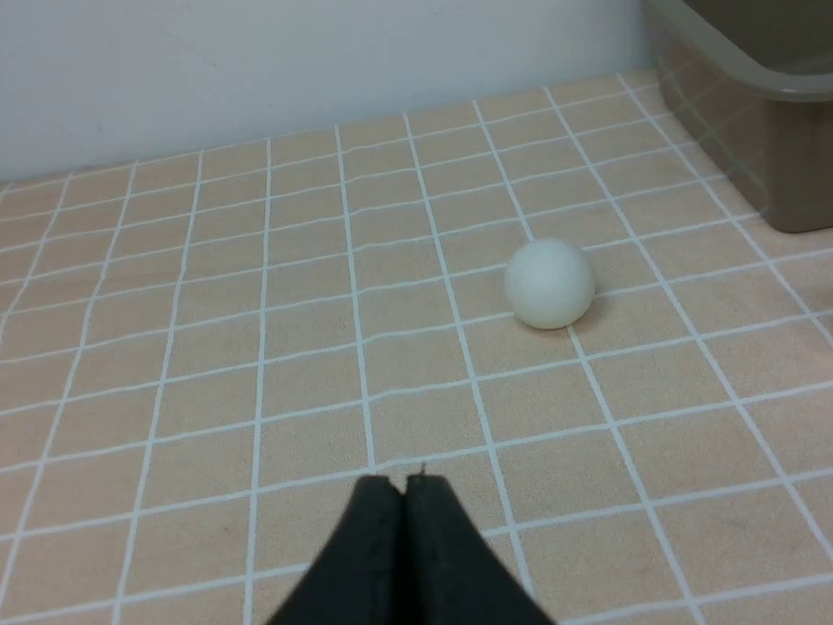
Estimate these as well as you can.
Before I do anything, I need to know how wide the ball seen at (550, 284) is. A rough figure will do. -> 38 mm
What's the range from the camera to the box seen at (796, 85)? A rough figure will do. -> 313 mm
